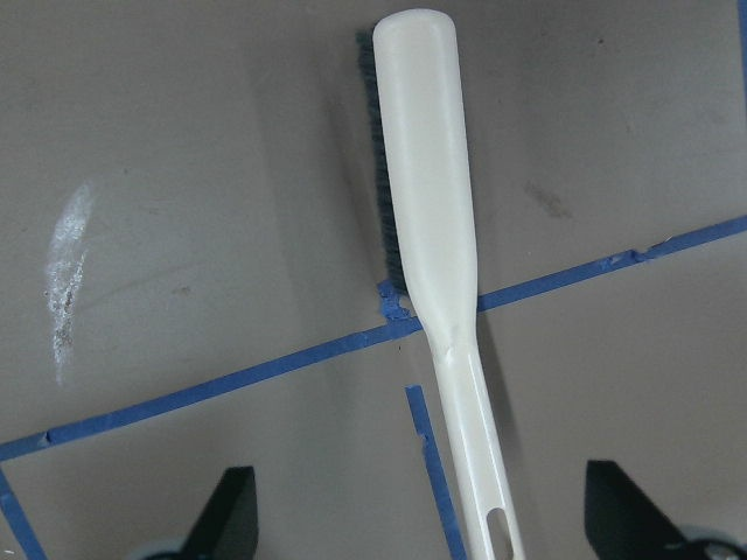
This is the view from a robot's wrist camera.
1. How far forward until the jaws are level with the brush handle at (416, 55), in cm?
9.0 cm
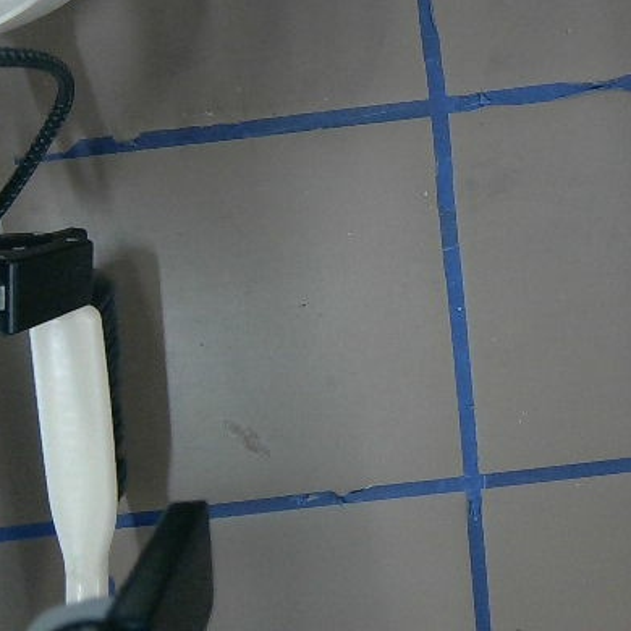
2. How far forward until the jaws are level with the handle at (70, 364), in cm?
24.1 cm
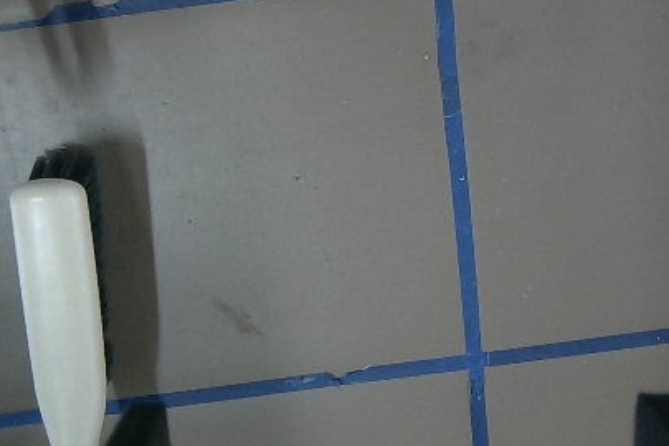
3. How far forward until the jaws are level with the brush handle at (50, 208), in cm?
22.6 cm
